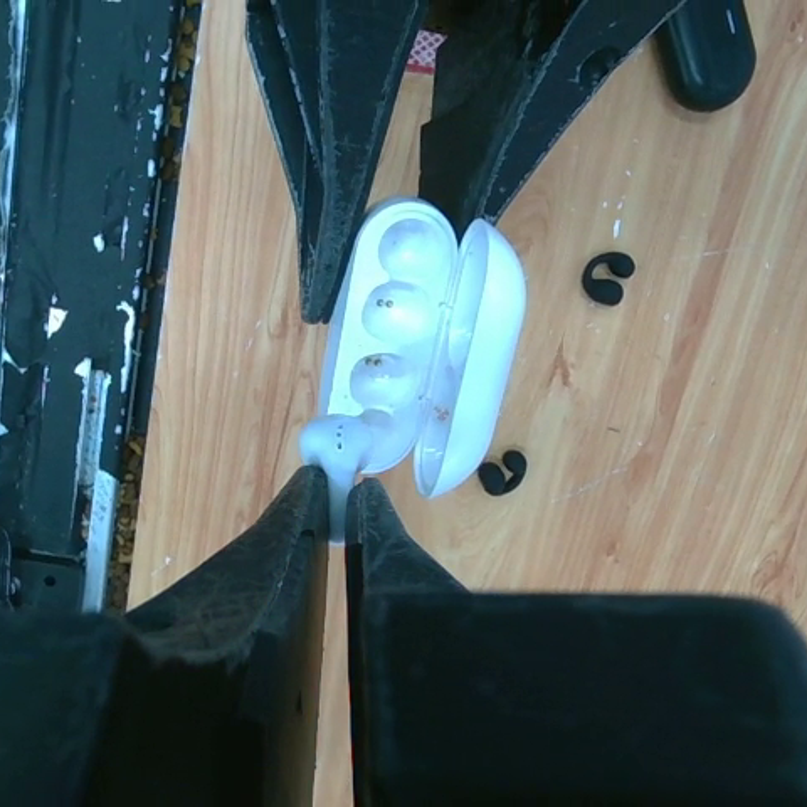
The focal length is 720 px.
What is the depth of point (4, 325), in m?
0.345
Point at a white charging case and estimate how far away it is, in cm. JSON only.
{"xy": [426, 320], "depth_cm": 16.8}
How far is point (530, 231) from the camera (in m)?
0.352
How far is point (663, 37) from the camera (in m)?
0.320
